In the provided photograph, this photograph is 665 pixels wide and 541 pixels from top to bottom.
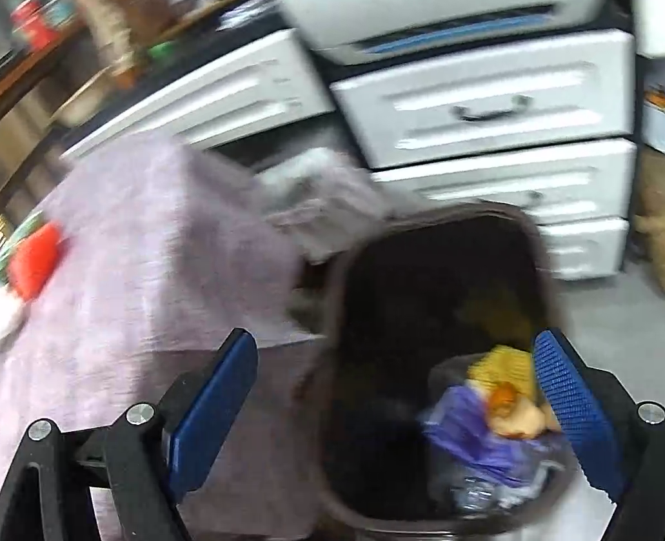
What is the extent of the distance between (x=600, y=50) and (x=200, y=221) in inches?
20.28

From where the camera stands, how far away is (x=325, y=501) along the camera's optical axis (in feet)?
0.873

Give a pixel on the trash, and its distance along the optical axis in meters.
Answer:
[500,417], 0.470 meters

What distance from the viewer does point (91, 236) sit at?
34.7 cm

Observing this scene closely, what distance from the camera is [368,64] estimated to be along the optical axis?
512 mm

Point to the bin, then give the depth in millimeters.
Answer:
[390, 248], 423 millimeters

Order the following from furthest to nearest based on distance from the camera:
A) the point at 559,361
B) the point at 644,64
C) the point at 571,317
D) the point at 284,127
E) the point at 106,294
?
the point at 571,317 > the point at 284,127 > the point at 644,64 > the point at 106,294 > the point at 559,361

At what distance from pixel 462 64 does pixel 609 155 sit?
277mm

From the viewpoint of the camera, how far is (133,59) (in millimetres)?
649

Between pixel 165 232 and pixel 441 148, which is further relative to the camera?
pixel 441 148

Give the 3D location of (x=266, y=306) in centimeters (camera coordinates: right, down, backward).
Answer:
(-5.7, 3.1, -33.6)

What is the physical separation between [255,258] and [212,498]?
19.0 cm

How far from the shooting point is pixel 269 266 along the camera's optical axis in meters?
0.335

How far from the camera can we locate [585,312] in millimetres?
746

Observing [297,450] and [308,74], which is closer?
[297,450]

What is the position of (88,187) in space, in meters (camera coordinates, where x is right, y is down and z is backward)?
(-0.345, -0.102, -0.469)

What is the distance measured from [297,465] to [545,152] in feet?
1.793

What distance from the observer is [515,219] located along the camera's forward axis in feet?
1.135

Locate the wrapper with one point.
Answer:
(35, 257)

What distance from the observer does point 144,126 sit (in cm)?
69.9
